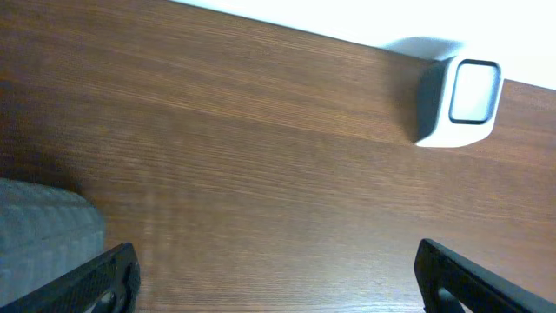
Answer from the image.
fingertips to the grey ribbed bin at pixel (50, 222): 22.7 centimetres
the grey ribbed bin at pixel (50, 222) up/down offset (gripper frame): down by 7.4 centimetres
